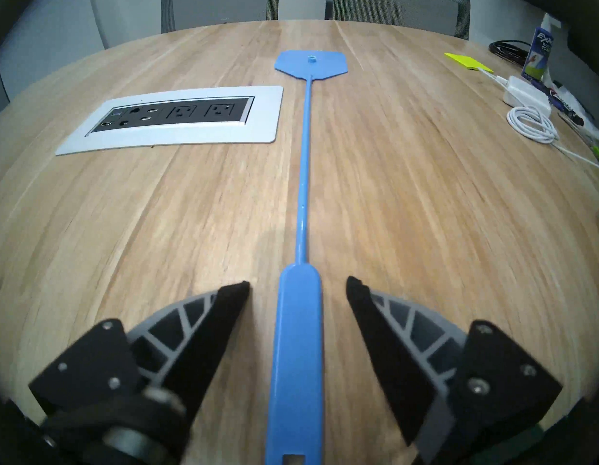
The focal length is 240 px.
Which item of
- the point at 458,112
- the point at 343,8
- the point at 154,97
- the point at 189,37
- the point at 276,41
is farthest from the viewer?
the point at 343,8

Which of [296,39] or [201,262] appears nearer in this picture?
[201,262]

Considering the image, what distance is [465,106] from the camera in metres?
0.250

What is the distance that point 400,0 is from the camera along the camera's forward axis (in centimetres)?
54.4

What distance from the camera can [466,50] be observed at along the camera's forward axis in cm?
44.6

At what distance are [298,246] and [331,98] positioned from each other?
19.6 cm

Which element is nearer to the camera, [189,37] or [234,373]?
[234,373]

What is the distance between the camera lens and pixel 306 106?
0.233 metres

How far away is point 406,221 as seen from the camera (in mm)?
148

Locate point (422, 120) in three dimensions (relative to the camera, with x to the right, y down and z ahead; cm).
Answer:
(12.6, -11.3, 22.3)

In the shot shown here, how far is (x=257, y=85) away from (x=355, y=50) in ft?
0.725

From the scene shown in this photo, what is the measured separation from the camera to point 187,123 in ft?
0.714

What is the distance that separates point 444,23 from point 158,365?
100.2cm

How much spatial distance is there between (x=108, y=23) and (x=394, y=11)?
2.725 m

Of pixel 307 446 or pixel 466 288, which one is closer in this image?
pixel 307 446

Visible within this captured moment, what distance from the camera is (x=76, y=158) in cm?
19.6

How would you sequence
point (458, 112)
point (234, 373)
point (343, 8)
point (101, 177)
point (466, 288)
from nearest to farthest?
point (234, 373) → point (466, 288) → point (101, 177) → point (458, 112) → point (343, 8)

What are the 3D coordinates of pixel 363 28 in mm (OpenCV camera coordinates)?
(159, -499, 497)

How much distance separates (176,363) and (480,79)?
517 mm

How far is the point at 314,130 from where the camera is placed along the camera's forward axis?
0.209m

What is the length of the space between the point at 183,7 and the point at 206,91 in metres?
0.787

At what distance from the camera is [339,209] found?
0.506 feet

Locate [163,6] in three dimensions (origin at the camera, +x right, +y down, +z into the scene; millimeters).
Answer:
(-493, -816, 636)
